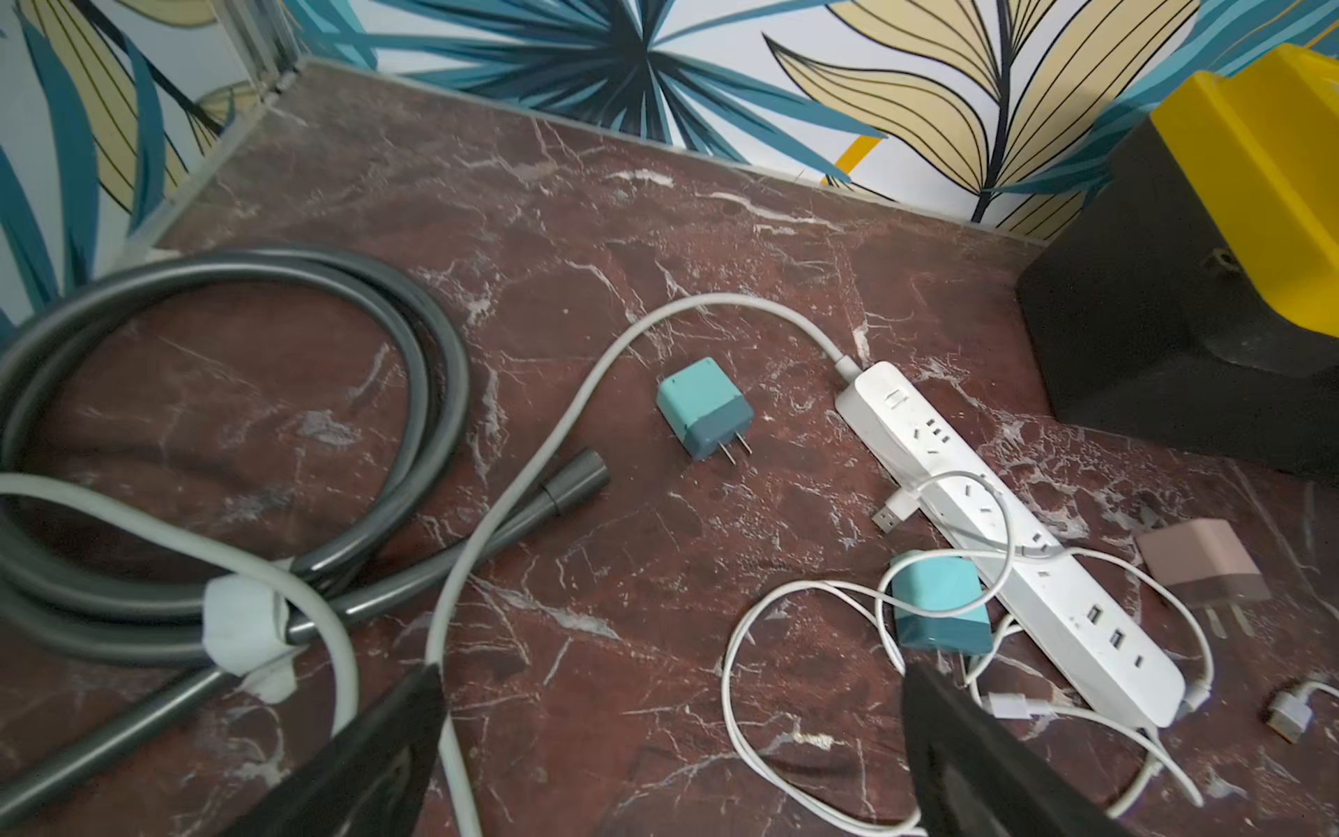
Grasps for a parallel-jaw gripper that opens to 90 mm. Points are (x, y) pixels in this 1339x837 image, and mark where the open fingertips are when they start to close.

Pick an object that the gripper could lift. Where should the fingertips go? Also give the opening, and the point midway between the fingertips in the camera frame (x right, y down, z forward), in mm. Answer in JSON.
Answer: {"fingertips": [[1006, 671], [1021, 746]], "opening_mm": 32, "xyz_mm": [181, 142, 245]}

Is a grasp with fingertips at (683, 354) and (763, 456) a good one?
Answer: Yes

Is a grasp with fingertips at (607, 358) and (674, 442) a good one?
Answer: No

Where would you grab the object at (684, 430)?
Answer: [[649, 445], [745, 390]]

